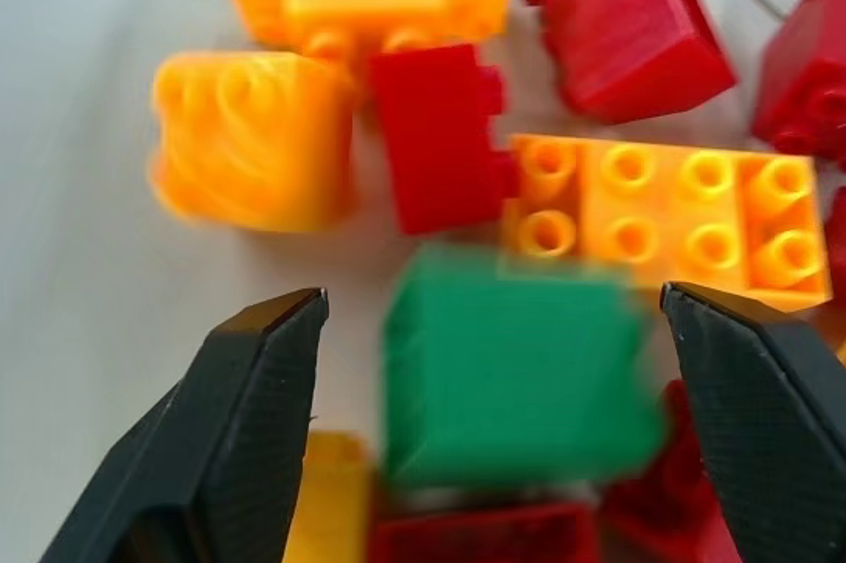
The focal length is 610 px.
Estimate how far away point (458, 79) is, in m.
0.10
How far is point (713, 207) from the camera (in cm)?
11.1
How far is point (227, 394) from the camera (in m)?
0.07
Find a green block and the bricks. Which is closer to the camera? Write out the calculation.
Green block: pixel (517, 373), depth ≈ 8.9 cm
Bricks: pixel (657, 219), depth ≈ 11.1 cm
Depths: 8.9 < 11.1
Answer: green block
